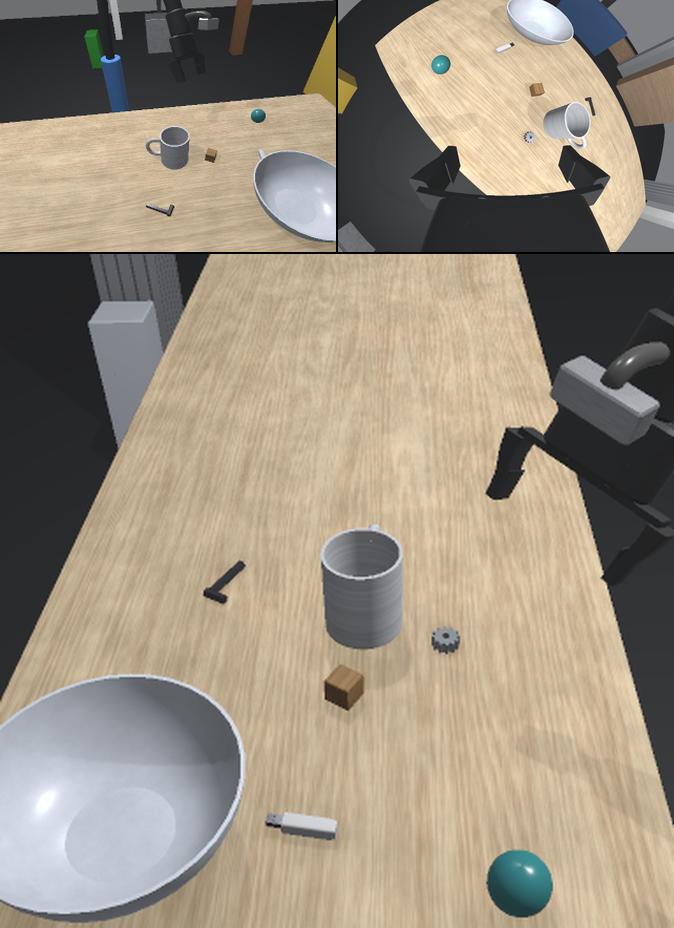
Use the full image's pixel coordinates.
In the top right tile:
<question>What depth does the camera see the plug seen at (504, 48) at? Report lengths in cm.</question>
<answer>About 28.0 cm</answer>
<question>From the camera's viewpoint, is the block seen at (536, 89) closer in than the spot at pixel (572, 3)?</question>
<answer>Yes</answer>
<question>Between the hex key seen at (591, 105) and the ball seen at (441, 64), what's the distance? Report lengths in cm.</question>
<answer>About 40.4 cm</answer>
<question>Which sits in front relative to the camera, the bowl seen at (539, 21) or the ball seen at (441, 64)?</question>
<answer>The ball</answer>
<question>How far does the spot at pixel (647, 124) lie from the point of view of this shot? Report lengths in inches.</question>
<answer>About 46.9 in</answer>
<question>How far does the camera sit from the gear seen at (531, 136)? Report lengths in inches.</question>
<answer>About 10.9 in</answer>
